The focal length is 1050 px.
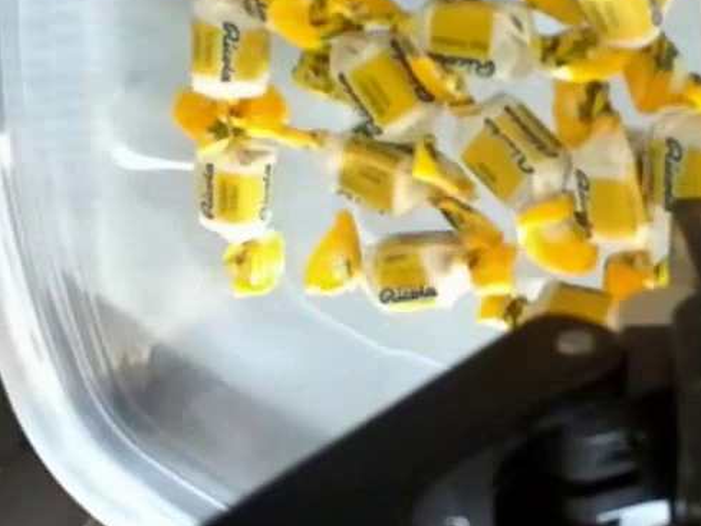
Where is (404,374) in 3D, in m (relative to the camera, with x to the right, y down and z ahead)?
(0.013, 0.026, 0.255)

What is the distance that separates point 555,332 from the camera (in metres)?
0.120

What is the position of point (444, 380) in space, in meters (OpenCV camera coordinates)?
(0.010, 0.013, 0.116)

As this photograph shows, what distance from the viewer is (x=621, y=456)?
12.1cm

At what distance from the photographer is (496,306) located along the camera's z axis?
22.4 cm

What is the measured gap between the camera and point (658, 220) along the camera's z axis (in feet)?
0.638

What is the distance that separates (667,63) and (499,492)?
0.102 meters

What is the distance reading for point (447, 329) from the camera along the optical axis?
0.247m

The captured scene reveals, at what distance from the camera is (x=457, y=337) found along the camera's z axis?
0.247 m

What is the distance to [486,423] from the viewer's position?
0.107m

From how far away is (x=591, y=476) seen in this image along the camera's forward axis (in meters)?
0.122

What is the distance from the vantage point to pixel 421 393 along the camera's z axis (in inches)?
4.49

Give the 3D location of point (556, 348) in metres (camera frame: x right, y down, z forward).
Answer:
(0.023, 0.010, 0.118)
